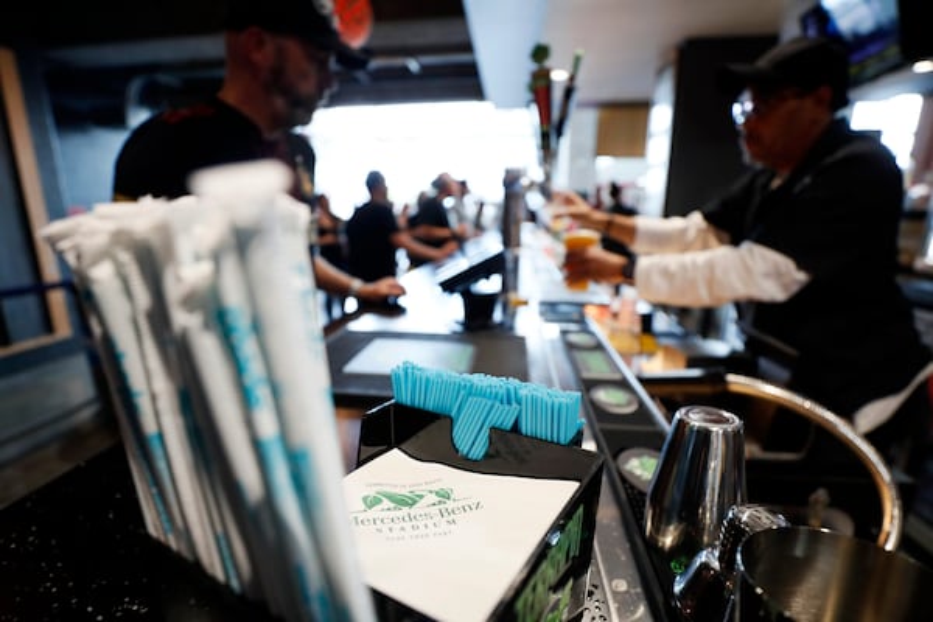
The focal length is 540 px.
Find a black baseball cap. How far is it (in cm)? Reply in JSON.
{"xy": [795, 69], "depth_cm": 104.9}
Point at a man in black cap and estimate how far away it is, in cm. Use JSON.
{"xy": [793, 248], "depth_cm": 99.7}
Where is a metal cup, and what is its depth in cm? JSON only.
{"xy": [695, 481], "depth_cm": 42.8}
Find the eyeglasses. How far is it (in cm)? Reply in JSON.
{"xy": [758, 104], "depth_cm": 111.2}
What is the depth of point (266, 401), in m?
0.287
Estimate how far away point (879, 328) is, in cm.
100.6
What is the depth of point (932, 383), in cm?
99.1
